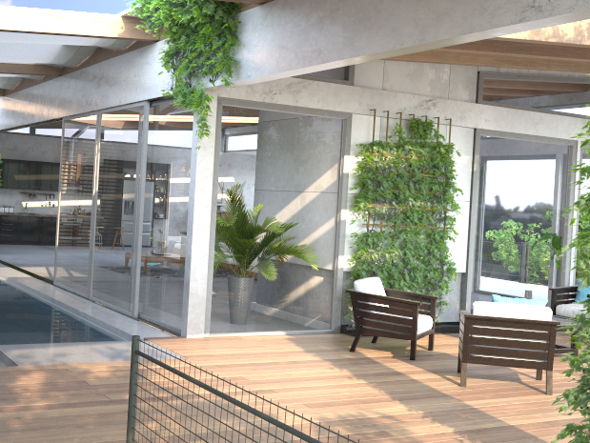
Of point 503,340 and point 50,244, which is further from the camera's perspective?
point 50,244

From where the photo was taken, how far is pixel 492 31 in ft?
18.0

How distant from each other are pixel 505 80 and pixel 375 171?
2653 mm

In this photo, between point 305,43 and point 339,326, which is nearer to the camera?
point 305,43

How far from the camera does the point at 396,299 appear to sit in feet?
28.7

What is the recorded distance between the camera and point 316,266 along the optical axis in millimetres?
10077

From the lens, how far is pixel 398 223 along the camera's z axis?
1031 cm

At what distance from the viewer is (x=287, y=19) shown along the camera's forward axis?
758 centimetres

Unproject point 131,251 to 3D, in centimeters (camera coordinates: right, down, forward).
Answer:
(-209, 38, 1072)

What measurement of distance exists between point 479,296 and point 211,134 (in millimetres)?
4523

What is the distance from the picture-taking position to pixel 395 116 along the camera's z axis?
10504 millimetres

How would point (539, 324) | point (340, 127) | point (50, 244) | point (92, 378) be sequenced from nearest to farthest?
1. point (92, 378)
2. point (539, 324)
3. point (340, 127)
4. point (50, 244)

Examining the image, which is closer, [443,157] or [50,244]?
[443,157]

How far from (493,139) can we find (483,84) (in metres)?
0.75

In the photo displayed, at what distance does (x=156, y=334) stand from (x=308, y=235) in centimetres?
210

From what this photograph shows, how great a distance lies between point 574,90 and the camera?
12.2 m

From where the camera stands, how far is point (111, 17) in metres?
9.86

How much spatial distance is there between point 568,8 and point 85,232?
8.89 meters

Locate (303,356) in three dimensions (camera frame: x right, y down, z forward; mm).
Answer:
(83, 1353, 8502)

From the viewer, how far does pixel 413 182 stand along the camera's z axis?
10.6 m

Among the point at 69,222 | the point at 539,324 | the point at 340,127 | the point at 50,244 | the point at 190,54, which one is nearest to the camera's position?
the point at 539,324

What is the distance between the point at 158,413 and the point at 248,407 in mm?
3299

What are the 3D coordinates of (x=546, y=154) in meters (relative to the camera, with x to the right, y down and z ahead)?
(3.52, -0.94, 12.01)
